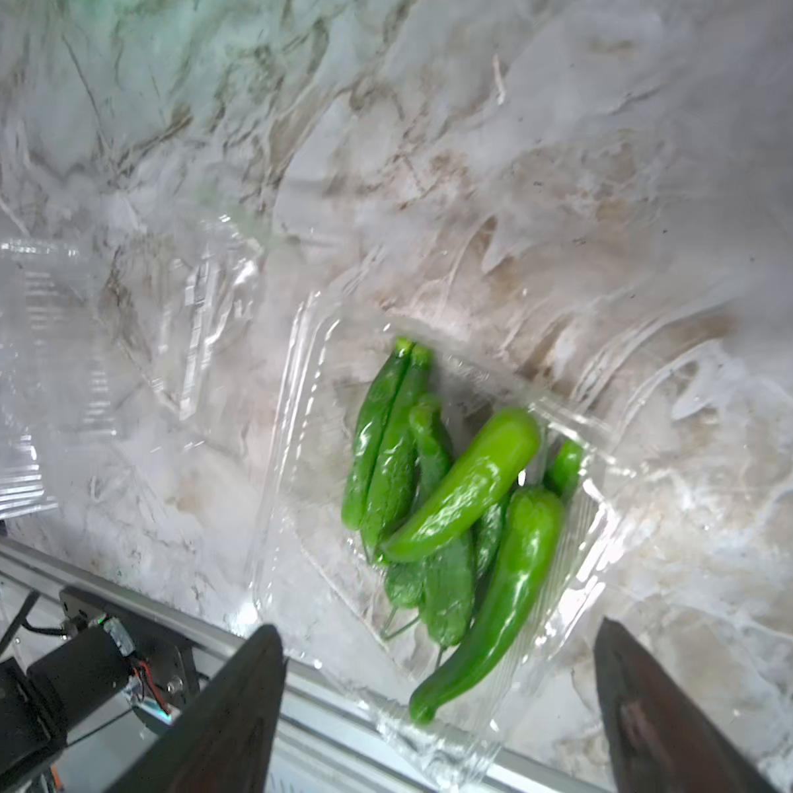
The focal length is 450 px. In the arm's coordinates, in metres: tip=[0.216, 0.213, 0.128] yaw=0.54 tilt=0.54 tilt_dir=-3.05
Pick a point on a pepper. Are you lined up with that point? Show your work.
Pepper: at (534, 516)
Where the gripper would land: (562, 468)
Gap right in the image ≈ -0.004 m
Gap up in the image ≈ -0.010 m
Image right, in the arm's axes = (cos(yaw), sin(yaw)) = (cos(0.54), sin(0.54)) = (0.858, 0.514)
Image up, in the arm's axes = (-sin(yaw), cos(yaw)) = (-0.514, 0.858)
Move = gap right · image right + gap up · image up = -0.004 · (0.858, 0.514) + (-0.010) · (-0.514, 0.858) = (0.002, -0.011) m
New position = tip + move = (0.216, 0.213) + (0.002, -0.011) = (0.218, 0.202) m
Length of the move = √(0.002² + (-0.011)²) = 0.011 m
Lined up (within 0.02 m)? 0.011 < 0.02, so yes
